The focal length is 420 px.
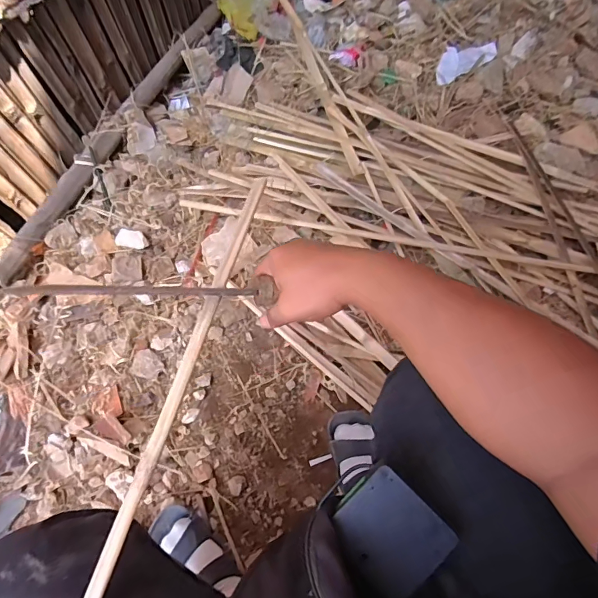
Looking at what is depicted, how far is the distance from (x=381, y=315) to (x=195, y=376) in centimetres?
54.7

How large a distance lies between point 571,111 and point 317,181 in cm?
66.1

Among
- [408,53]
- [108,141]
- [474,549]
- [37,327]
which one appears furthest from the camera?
[408,53]

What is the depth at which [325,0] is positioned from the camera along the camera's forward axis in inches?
48.97

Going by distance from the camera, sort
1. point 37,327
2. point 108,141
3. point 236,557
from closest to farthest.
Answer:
point 236,557 < point 37,327 < point 108,141

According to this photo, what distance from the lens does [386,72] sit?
1.09 m

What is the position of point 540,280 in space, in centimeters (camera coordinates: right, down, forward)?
(47.7, -3.7, 83.5)

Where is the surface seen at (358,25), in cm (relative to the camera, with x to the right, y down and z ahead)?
(16.6, -75.8, 117.5)

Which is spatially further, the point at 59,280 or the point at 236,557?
the point at 59,280

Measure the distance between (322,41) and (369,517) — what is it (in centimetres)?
118.1

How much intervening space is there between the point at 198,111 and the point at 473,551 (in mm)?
1082

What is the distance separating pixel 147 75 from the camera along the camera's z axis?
3.516ft

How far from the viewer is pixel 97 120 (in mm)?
964

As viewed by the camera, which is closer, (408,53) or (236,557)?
(236,557)

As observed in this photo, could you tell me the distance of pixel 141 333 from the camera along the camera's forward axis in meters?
0.83

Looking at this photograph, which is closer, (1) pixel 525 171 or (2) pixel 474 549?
(2) pixel 474 549

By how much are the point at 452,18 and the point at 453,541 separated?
4.363 feet

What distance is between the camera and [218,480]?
735 millimetres

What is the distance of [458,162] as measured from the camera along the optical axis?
934mm

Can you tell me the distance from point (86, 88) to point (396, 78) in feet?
2.41

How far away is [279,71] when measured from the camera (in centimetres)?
112.3

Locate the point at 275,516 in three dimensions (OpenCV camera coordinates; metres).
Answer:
(-0.039, 0.366, 0.715)

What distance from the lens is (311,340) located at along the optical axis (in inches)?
32.11
